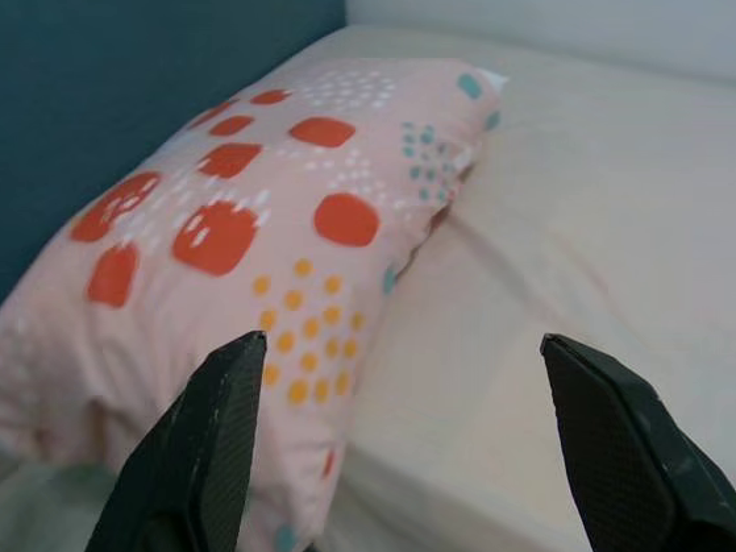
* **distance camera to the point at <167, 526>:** 6.7 cm
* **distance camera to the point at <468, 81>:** 67.3 cm
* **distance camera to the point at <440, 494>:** 42.3 cm
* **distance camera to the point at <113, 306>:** 39.5 cm
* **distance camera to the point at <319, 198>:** 45.1 cm
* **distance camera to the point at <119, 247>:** 42.2 cm
